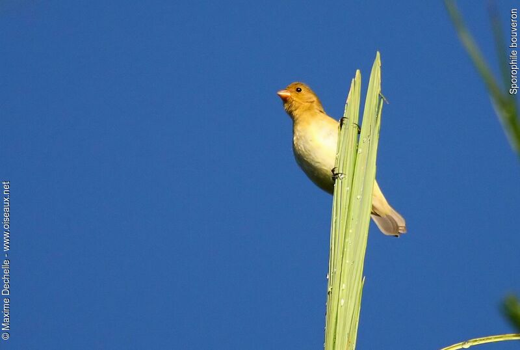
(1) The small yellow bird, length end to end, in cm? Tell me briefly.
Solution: It comes to about 9.6 cm.
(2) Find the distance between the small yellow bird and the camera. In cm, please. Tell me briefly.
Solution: The camera is 45.8 cm from the small yellow bird.
